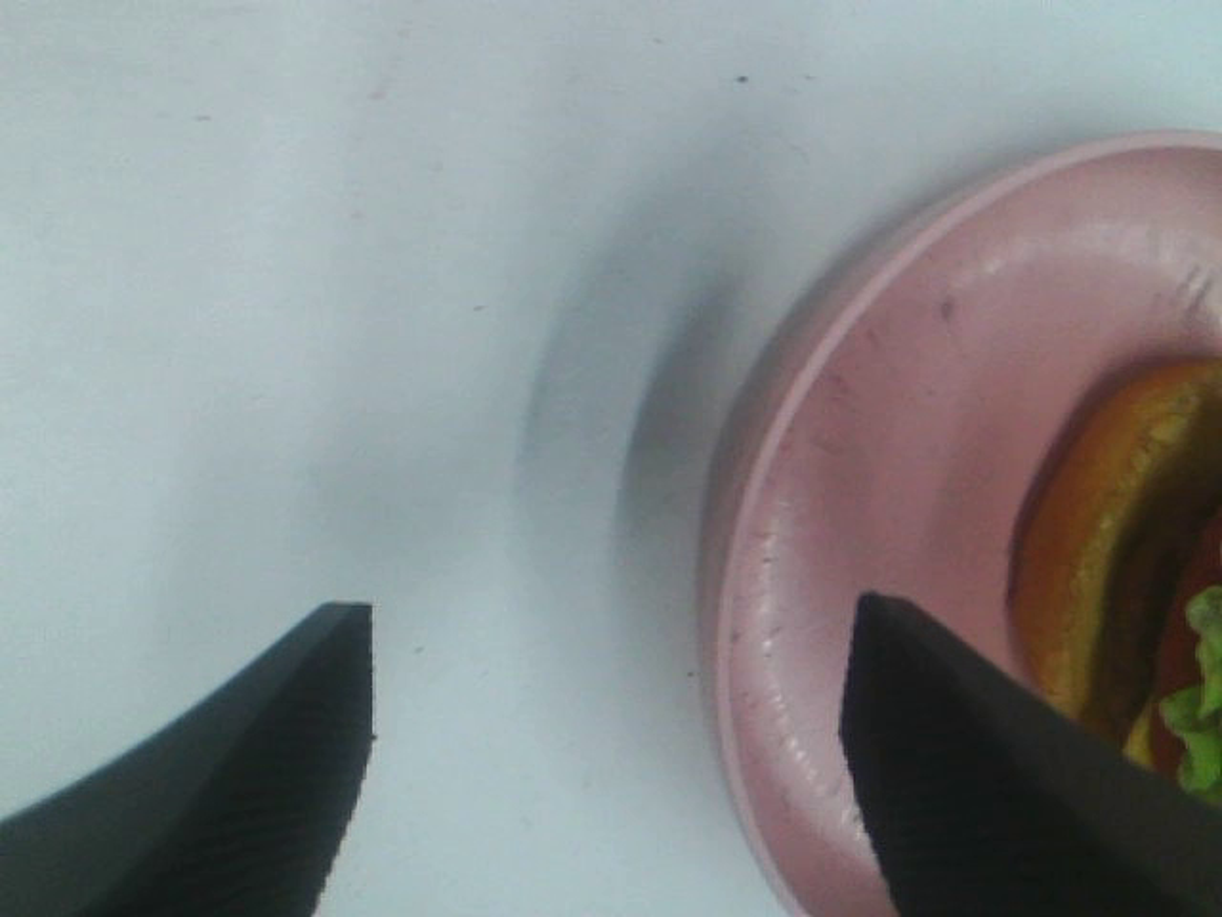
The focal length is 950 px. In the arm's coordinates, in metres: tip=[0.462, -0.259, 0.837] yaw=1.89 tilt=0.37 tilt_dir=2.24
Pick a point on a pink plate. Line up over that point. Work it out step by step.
Pink plate: at (905, 411)
Where the gripper would land: (470, 489)
Offset right in the image ≈ 0.098 m
Offset up in the image ≈ 0.011 m
Image right, in the arm's axes = (cos(yaw), sin(yaw)) = (cos(1.89), sin(1.89)) = (-0.314, 0.949)
Image up, in the arm's axes = (-sin(yaw), cos(yaw)) = (-0.949, -0.314)
Move = offset right × image right + offset up × image up = 0.098 × (-0.314, 0.949) + 0.011 × (-0.949, -0.314) = (-0.041, 0.090) m
New position = tip + move = (0.462, -0.259) + (-0.041, 0.090) = (0.421, -0.169) m
Length of the move = √((-0.041)² + 0.090²) = 0.099 m
Already lined up (within 0.02 m)? 0.099 ≥ 0.02, so no
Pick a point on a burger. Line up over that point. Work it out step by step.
Burger: at (1117, 545)
Where the gripper would land: (470, 489)
Offset right in the image ≈ 0.129 m
Offset up in the image ≈ -0.013 m
Image right, in the arm's axes = (cos(yaw), sin(yaw)) = (cos(1.89), sin(1.89)) = (-0.314, 0.949)
Image up, in the arm's axes = (-sin(yaw), cos(yaw)) = (-0.949, -0.314)
Move = offset right × image right + offset up × image up = 0.129 × (-0.314, 0.949) + (-0.013) × (-0.949, -0.314) = (-0.028, 0.127) m
New position = tip + move = (0.462, -0.259) + (-0.028, 0.127) = (0.434, -0.132) m
Length of the move = √((-0.028)² + 0.127²) = 0.130 m
Already lined up (within 0.02 m)? 0.130 ≥ 0.02, so no
